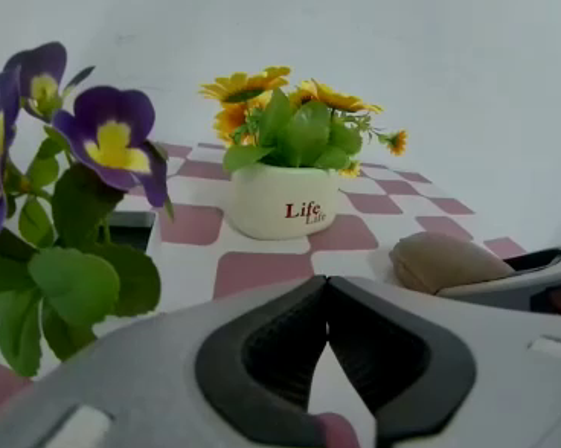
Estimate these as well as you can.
Question: Which object, the spot at x=285, y=233 or the spot at x=366, y=145, has more distance to the camera?
Answer: the spot at x=366, y=145

Question: From the camera, how far is the spot at x=323, y=183?
Answer: 22.2 centimeters

Question: How far back from the lens is the spot at x=319, y=81?
Answer: 40.9 centimeters

